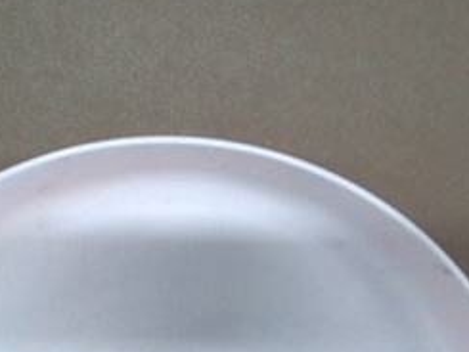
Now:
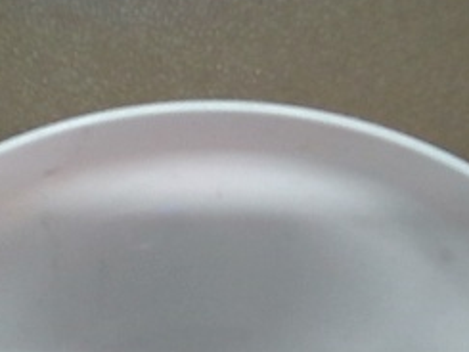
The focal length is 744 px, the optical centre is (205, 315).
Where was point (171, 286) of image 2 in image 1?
[136, 270]
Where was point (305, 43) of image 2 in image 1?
[229, 88]
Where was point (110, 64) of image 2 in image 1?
[86, 108]
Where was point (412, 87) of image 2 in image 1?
[310, 119]
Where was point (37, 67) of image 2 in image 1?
[33, 112]
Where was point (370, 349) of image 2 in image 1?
[286, 314]
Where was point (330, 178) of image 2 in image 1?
[248, 189]
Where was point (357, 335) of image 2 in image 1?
[276, 305]
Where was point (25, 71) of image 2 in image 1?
[25, 115]
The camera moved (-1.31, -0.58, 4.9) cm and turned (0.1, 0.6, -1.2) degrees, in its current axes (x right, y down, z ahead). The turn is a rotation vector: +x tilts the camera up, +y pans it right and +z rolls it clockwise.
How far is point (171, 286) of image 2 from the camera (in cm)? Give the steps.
In image 1: (136, 270)
Lens distortion: small
Corrected for the turn = (136, 270) rotated by (-0.1, -0.6, 1.2) degrees = (129, 270)
Shift in x = 129 − 171 = -42 px
Pixels from centre = 129 − 205 = -76 px
Depth = (focal length × move right − pixels from centre × move ahead) / shift = (744 × (-1.31) − (-76) × 4.9) / (-42) = (-974.64 − (-372.4)) / (-42) = -602.24 / (-42) = 14.3 cm
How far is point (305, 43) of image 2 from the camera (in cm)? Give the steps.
In image 1: (229, 88)
Lens distortion: small
Corrected for the turn = (229, 88) rotated by (-0.1, -0.6, 1.2) degrees = (226, 90)
Shift in x = 226 − 305 = -79 px
Pixels from centre = 226 − 205 = 21 px
Depth = (focal length × move right − pixels from centre × move ahead) / shift = (744 × (-1.31) − 21 × 4.9) / (-79) = (-974.64 − 102.9) / (-79) = -1077.54 / (-79) = 13.6 cm
